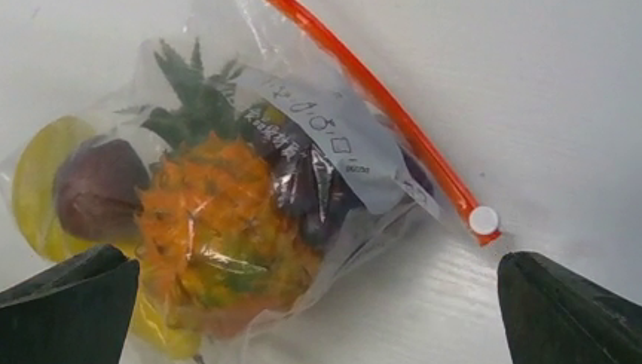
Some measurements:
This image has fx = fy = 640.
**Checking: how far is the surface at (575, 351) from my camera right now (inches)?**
The surface at (575, 351) is at a depth of 4.1 in.

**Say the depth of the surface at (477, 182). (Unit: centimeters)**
The surface at (477, 182) is at a depth of 40.4 cm.

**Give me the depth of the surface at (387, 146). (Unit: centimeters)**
From where the picture was taken, the surface at (387, 146) is about 33.8 cm away.

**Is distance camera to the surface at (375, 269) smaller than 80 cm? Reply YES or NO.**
YES.

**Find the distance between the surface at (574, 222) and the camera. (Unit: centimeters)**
In this image, the depth of the surface at (574, 222) is roughly 37.7 cm.

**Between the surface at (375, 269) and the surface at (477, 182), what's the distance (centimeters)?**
Between the surface at (375, 269) and the surface at (477, 182), the distance is 8.6 cm.

